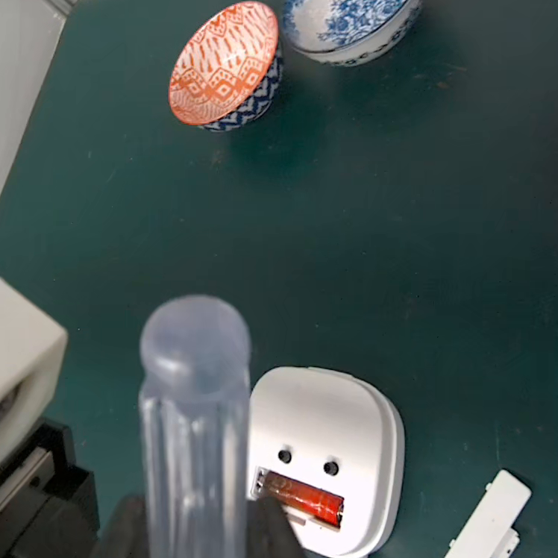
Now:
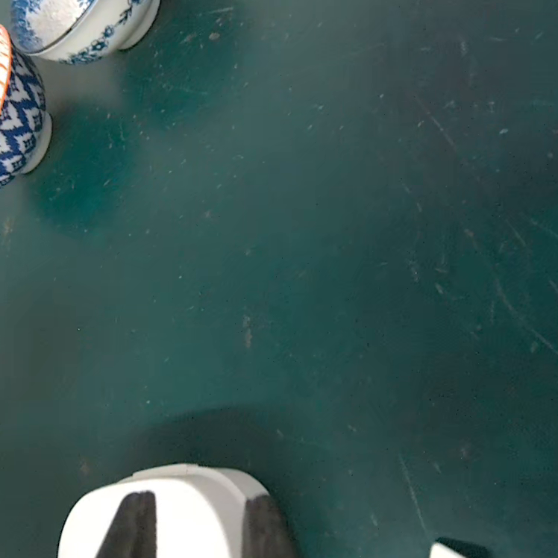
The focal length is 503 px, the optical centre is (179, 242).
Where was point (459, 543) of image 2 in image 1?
[518, 474]
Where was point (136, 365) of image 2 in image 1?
[312, 301]
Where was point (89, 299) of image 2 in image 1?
[282, 242]
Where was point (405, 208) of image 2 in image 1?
[554, 275]
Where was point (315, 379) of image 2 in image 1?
[451, 356]
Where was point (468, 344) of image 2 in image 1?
out of view
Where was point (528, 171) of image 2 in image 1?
out of view
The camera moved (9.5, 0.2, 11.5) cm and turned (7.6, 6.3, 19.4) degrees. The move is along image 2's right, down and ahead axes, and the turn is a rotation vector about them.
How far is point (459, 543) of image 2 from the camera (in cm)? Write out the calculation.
In image 1: (518, 474)
Lens distortion: small, but non-square pixels can throw off triangulation
Estimated depth ≈ 15.4 cm
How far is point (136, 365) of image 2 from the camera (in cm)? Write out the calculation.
In image 1: (312, 301)
Lens distortion: small, but non-square pixels can throw off triangulation
Estimated depth ≈ 25.5 cm
